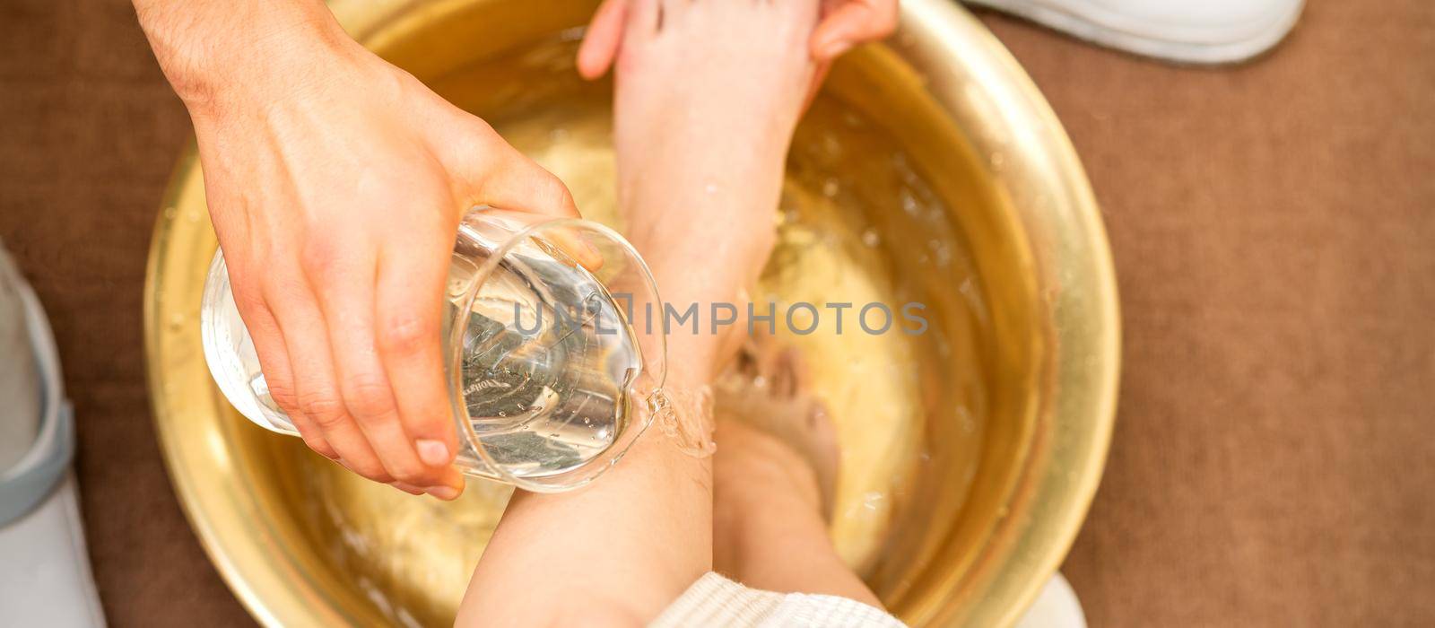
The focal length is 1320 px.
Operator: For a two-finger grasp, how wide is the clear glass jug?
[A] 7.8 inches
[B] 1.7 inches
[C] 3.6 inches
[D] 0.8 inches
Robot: C
